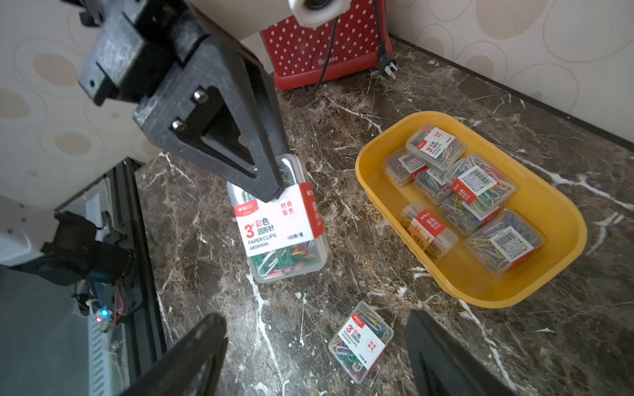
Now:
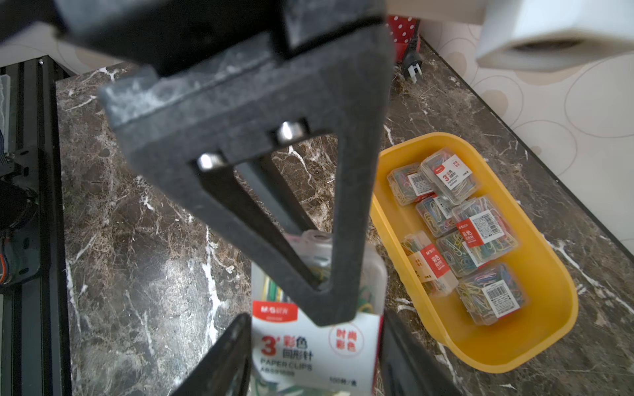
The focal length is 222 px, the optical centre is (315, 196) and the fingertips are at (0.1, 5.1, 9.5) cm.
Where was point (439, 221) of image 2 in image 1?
[437, 190]
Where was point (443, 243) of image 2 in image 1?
[445, 208]
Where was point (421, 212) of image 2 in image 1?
[419, 187]
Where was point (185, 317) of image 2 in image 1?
[240, 317]
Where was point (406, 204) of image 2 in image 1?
[404, 184]
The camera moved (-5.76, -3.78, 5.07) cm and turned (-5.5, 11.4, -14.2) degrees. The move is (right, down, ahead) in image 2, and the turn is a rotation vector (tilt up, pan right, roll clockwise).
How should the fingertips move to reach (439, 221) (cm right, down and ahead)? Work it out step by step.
Same point in image 1: (437, 190)
Lens distortion: small
Without the rotation = (437, 190) rotated by (5.5, -11.4, 14.2) degrees = (385, 193)
Disparity in x = 385 - 439 = -54 px
Pixels from centre = 385 - 315 = 70 px
Depth = (focal length * move right - pixels from centre * move ahead) / disparity = (222 * (-5.76) - 70 * 5.07) / (-54) = (-1278.72 - 354.9) / (-54) = -1633.62 / (-54) = 30.3 cm
Right of the camera ~ 16.9 cm
Down from the camera ~ 3.2 cm
Offset = (right, down, depth) - fingertips = (16.9, 3.2, 30.3) - (0.1, 5.1, 9.5) = (16.8, -1.9, 20.8) cm
Between the fingers? no
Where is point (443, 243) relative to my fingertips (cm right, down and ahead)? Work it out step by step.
Same point in image 1: (445, 208)
Lens distortion: small
Without the rotation = (445, 208) rotated by (5.5, -11.4, 14.2) degrees = (387, 210)
Disparity in x = 387 - 443 = -56 px
Pixels from centre = 387 - 315 = 72 px
Depth = (focal length * move right - pixels from centre * move ahead) / disparity = (222 * (-5.76) - 72 * 5.07) / (-56) = (-1278.72 - 365.04) / (-56) = -1643.76 / (-56) = 29.4 cm
Right of the camera ~ 17.0 cm
Down from the camera ~ 5.7 cm
Offset = (right, down, depth) - fingertips = (17.0, 5.7, 29.4) - (0.1, 5.1, 9.5) = (16.9, 0.6, 19.9) cm
Between the fingers? no
